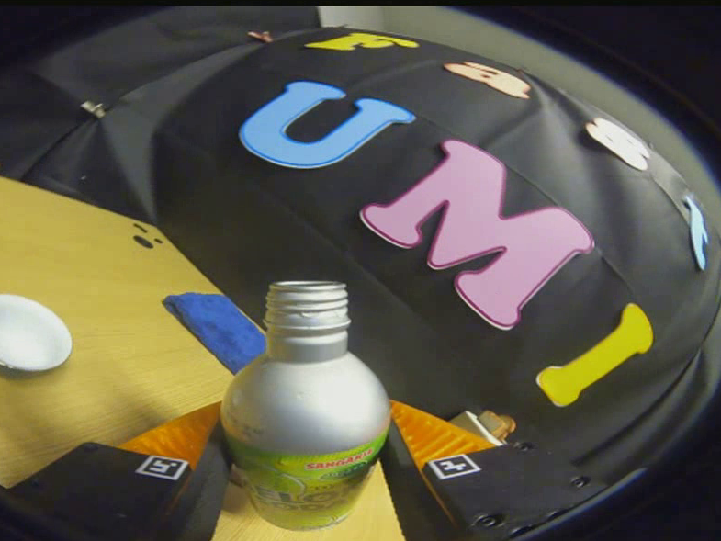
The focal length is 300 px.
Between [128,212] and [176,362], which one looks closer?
[176,362]

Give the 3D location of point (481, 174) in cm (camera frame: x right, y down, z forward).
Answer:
(23.5, -20.6, 48.9)

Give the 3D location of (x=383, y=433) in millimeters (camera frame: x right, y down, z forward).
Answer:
(11, 67, 90)

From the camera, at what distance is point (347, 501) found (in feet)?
0.31

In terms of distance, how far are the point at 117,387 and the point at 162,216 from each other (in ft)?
1.70

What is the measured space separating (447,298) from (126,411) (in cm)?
50.1

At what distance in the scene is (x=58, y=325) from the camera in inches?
5.02

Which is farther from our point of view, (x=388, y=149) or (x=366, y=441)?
(x=388, y=149)

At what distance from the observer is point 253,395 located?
0.08m

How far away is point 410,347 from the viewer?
1.716 feet

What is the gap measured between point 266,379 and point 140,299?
0.35 metres

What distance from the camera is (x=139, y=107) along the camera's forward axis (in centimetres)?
36.8

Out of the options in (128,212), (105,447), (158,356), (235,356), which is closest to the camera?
(105,447)

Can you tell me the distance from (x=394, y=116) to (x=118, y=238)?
0.58m

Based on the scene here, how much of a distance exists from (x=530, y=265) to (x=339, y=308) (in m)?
0.52

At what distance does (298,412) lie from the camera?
0.07 metres

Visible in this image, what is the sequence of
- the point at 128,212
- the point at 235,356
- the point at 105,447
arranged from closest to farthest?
the point at 105,447 < the point at 235,356 < the point at 128,212

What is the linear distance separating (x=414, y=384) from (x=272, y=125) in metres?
0.64

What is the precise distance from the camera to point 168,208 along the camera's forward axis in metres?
0.54

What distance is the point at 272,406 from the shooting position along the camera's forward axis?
0.249 ft

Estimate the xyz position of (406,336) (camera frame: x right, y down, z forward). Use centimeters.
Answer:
(8.8, 13.6, 52.2)

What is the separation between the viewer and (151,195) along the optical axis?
1.650 feet
